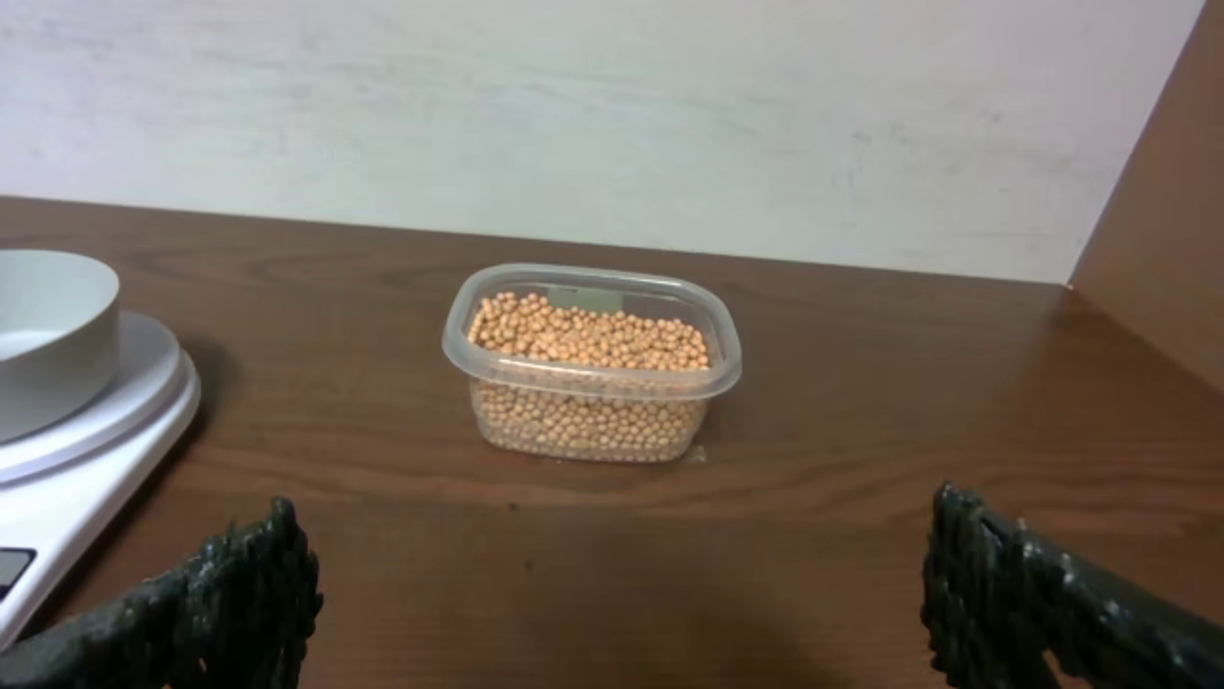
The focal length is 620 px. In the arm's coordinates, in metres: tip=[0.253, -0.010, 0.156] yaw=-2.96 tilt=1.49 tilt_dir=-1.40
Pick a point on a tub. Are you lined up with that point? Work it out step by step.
Tub: at (459, 355)
Where the gripper would land, going straight down: below the picture
Offset right in the picture ~ -0.065 m
Offset up in the picture ~ 0.199 m
Picture right, in the arm's axes = (cos(yaw), sin(yaw)) = (cos(-2.96), sin(-2.96)) = (-0.984, -0.181)
Picture up, in the arm's axes = (-sin(yaw), cos(yaw)) = (0.181, -0.984)
Move = offset right * picture right + offset up * picture up = -0.065 * (-0.984, -0.181) + 0.199 * (0.181, -0.984) = (0.100, -0.184) m
Goal = tip + move = (0.253, -0.010) + (0.100, -0.184) = (0.353, -0.194) m
Length of the move = sqrt(0.100**2 + (-0.184)**2) = 0.209 m
Lined up (within 0.02 m)? 0.209 >= 0.02, so no
